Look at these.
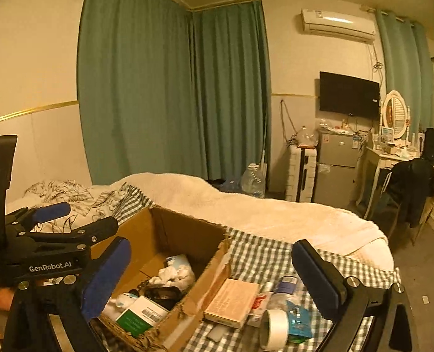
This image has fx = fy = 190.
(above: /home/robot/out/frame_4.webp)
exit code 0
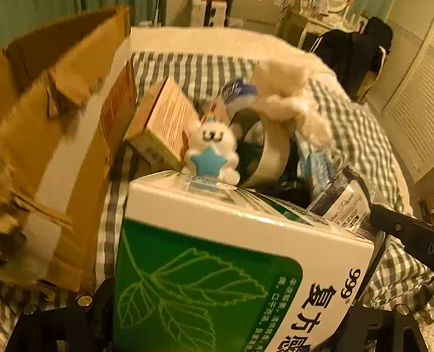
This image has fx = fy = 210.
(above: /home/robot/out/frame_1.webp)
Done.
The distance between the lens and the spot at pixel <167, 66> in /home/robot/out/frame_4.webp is 66.5 inches.
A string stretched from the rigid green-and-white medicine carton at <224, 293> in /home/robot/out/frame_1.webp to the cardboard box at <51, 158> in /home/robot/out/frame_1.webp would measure 4.6 inches.
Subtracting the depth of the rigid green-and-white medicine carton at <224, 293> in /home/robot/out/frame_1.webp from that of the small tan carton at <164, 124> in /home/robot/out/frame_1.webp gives 6.2 inches.
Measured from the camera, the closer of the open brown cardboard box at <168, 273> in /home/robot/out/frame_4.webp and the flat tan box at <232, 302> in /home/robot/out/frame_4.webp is the flat tan box.
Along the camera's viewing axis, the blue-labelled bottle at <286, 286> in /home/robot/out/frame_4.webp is 12.5 inches out.
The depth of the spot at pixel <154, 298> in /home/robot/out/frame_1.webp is 2.0 inches.
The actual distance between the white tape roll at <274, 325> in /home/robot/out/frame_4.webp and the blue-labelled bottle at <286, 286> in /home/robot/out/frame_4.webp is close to 4.3 inches.
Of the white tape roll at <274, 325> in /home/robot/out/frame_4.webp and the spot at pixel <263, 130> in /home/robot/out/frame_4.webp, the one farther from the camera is the spot at pixel <263, 130> in /home/robot/out/frame_4.webp.
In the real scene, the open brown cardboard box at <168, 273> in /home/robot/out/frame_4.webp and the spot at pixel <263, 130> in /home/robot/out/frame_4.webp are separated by 80.7 inches, point to point.
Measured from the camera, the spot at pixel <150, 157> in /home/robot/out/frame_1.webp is 8.3 inches away.
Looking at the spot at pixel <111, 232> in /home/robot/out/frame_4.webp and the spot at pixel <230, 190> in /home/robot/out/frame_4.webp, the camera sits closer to the spot at pixel <111, 232> in /home/robot/out/frame_4.webp.
